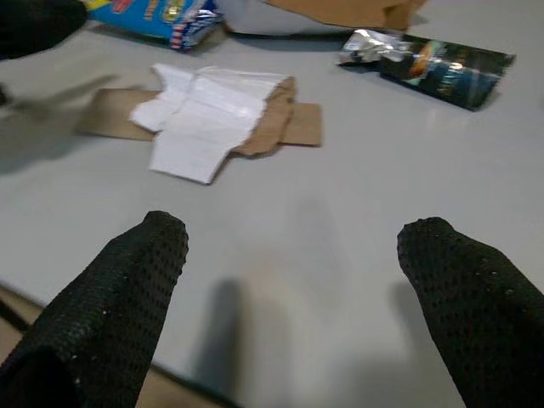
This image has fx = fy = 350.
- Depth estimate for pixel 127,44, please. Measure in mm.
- 330 mm.
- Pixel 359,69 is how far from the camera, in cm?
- 29.4 cm.
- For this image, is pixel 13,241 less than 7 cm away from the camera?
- No.
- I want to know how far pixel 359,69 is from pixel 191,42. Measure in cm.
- 14.9 cm.
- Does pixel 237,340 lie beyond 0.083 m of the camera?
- Yes.
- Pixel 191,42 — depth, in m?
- 0.306 m.
